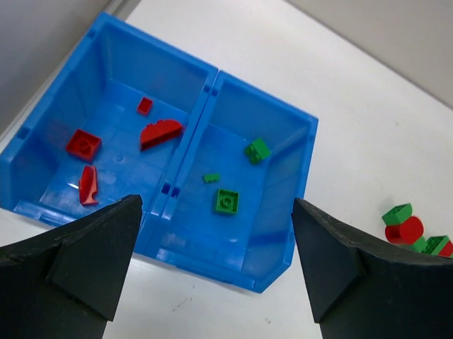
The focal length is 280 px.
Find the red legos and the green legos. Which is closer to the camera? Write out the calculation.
Red legos: at (83, 143), depth: about 35.7 cm
Green legos: at (226, 202), depth: about 40.8 cm
Depths: 35.7 < 40.8
Closer: red legos
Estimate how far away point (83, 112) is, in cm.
36.5
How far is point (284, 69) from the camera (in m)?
0.543
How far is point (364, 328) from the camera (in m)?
0.075
